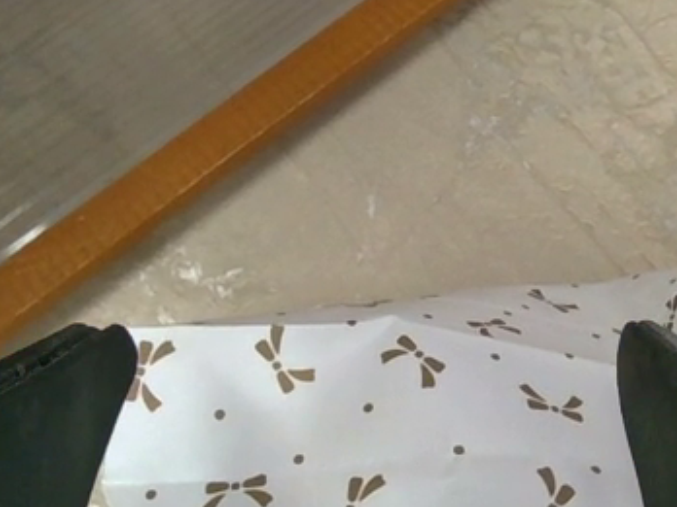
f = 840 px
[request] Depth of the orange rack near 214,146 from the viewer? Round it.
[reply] ~29 cm.
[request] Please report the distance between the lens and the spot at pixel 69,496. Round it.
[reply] ~13 cm.
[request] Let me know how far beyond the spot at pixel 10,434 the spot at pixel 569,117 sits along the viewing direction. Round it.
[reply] ~21 cm.
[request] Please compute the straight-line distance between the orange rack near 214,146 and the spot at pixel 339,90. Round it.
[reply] ~5 cm.
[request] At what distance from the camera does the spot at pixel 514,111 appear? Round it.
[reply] ~32 cm.
